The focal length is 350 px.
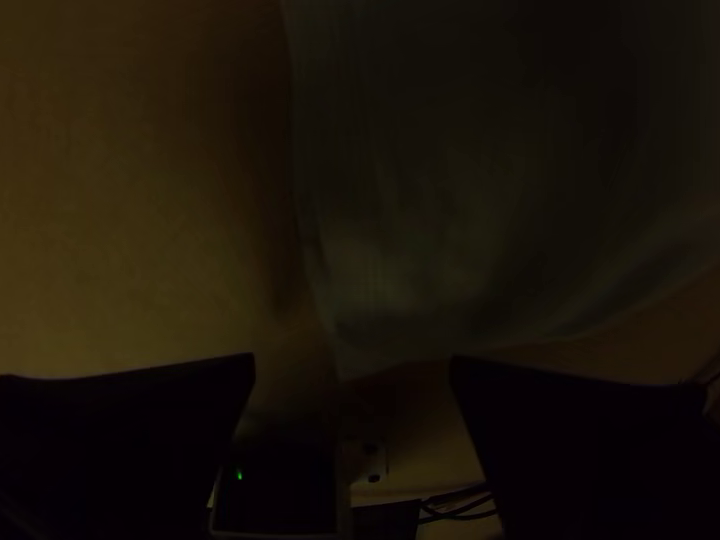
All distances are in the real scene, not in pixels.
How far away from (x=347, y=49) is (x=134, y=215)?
0.286 feet

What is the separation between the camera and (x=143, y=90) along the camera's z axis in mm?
80

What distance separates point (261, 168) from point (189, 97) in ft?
0.106

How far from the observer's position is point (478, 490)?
221 millimetres

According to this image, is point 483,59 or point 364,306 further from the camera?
point 364,306

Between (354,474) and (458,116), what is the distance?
19.8 centimetres

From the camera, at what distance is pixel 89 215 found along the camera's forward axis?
0.097m

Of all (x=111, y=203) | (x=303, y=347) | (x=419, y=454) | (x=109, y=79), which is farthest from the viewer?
(x=419, y=454)

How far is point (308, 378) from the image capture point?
141 mm

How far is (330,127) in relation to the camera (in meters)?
0.093

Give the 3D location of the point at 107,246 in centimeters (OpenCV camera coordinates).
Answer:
(-9.4, -0.9, 10.4)

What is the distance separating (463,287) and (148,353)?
134 millimetres

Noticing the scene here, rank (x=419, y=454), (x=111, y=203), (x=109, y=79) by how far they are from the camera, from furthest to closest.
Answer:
1. (x=419, y=454)
2. (x=111, y=203)
3. (x=109, y=79)

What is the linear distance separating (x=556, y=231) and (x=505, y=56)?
0.064 meters

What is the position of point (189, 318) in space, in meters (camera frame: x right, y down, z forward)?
(-0.066, 0.019, 0.121)

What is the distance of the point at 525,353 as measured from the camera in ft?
0.464

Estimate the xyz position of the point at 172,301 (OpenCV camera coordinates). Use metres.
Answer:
(-0.071, 0.012, 0.117)

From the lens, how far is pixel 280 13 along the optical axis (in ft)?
0.246

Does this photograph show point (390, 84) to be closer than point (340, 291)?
Yes

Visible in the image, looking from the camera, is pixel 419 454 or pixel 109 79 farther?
pixel 419 454

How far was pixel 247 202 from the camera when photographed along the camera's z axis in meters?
0.102

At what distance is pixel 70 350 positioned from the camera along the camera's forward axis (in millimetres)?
127
